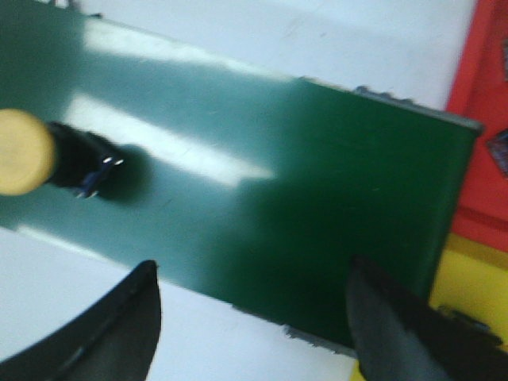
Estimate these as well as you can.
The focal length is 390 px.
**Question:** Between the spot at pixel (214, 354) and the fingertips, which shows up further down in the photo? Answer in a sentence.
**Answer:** In the photo, the spot at pixel (214, 354) appears further down.

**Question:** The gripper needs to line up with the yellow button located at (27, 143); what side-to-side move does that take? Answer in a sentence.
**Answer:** Centering the tool tip on the yellow button located at (27, 143) calls for a sideways translation of 9.9 cm left.

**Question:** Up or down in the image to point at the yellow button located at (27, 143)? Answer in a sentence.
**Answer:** To point right at the yellow button located at (27, 143), the image-frame shift for the gripper is up.

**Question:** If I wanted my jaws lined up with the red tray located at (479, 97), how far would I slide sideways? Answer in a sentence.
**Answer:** Lining my fingers up with the red tray located at (479, 97) takes a sideways move of 16.5 cm right.

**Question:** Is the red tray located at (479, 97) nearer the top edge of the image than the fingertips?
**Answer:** Yes.

